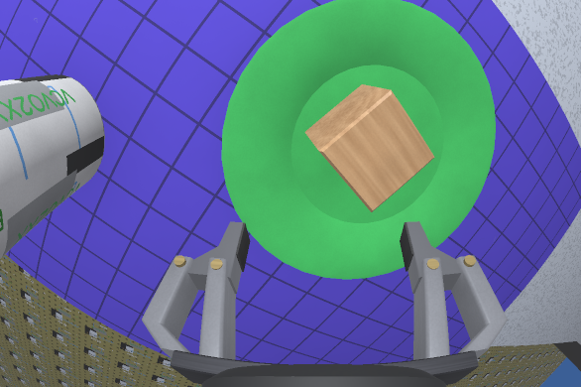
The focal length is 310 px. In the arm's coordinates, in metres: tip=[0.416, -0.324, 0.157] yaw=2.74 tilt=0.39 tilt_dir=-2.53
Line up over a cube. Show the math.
Cube: pixel (371, 144)
Going straight down, the gripper lands at: (302, 179)
Error right in the image ≈ 0.027 m
Error up in the image ≈ 0.032 m
Image right, in the arm's axes = (cos(yaw), sin(yaw)) = (cos(2.74), sin(2.74)) = (-0.920, 0.391)
Image up, in the arm's axes = (-sin(yaw), cos(yaw)) = (-0.391, -0.920)
Move = error right × image right + error up × image up = 0.027 × (-0.920, 0.391) + 0.032 × (-0.391, -0.920) = (-0.037, -0.019) m
Target = tip + move = (0.416, -0.324) + (-0.037, -0.019) = (0.379, -0.343) m
Distance to move = √((-0.037)² + (-0.019)²) = 0.042 m
Lined up before the move (within 0.02 m)? 0.042 ≥ 0.02, so no
